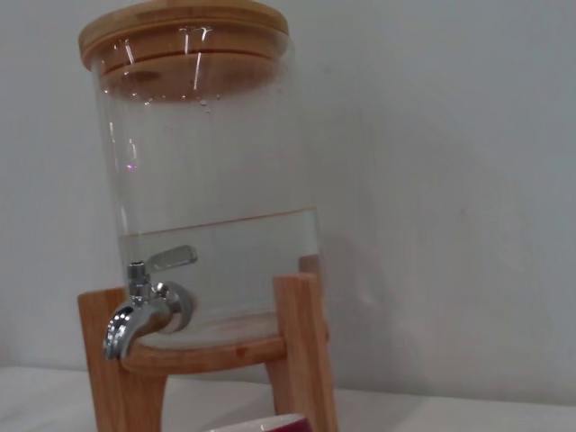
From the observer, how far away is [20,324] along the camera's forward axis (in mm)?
805

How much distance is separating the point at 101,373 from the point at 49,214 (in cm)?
41.3

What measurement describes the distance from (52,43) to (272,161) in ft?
1.507

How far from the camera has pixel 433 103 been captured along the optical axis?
462 millimetres

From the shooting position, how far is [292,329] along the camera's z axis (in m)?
0.337

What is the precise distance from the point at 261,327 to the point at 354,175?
0.662 feet

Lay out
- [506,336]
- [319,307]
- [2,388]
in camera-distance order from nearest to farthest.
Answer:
[319,307], [506,336], [2,388]

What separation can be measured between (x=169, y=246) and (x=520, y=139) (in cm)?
28.4

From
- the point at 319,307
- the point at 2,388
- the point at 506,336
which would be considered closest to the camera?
the point at 319,307

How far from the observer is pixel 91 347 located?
39.6cm

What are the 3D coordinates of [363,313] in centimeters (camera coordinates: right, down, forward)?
(6.6, 9.1, 52.0)

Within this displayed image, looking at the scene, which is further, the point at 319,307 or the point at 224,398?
the point at 224,398

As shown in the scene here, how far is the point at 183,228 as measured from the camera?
13.84 inches

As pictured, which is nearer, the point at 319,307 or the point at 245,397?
the point at 319,307

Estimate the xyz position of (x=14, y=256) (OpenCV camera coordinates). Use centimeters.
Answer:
(-40.1, 5.4, 79.0)

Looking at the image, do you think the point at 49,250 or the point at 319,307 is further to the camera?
the point at 49,250

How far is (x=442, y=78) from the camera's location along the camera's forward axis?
0.457 meters

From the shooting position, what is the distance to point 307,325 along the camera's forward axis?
0.327m

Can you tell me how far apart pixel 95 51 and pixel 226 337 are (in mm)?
206

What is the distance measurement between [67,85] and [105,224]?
0.591ft

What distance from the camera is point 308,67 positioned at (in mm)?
514

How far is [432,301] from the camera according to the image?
48.5 cm

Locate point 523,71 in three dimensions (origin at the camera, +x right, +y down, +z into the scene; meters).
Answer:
(0.178, -0.114, 0.427)
